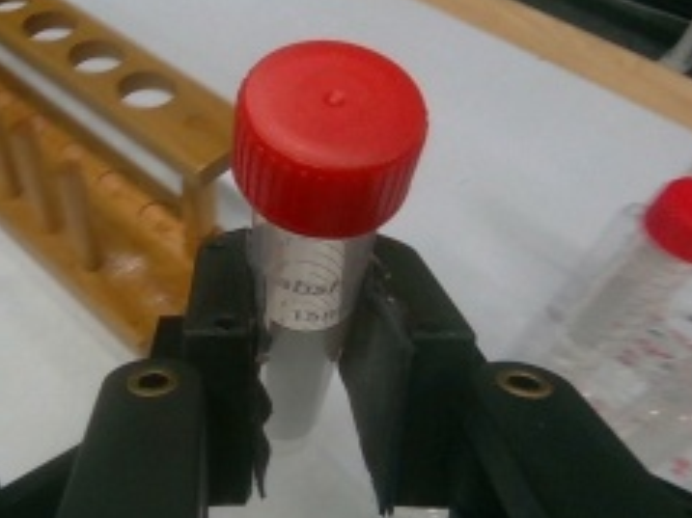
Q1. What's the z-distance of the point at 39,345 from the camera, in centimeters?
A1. Approx. 24.4 cm

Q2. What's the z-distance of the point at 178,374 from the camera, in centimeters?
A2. Approx. 7.0 cm

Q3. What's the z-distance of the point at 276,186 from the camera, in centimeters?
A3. Approx. 5.3 cm

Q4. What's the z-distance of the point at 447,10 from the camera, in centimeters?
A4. Approx. 50.5 cm

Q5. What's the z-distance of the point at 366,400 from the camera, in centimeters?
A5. Approx. 8.9 cm

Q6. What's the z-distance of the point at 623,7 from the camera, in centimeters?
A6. Approx. 182.1 cm

